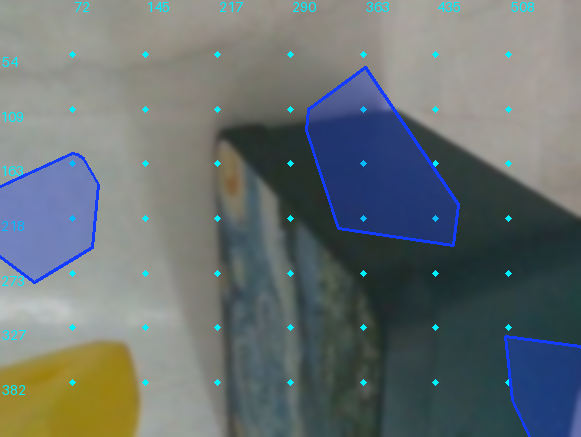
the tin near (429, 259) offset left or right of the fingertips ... Right: 1.0 centimeters.
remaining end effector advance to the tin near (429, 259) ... 6.6 centimeters.
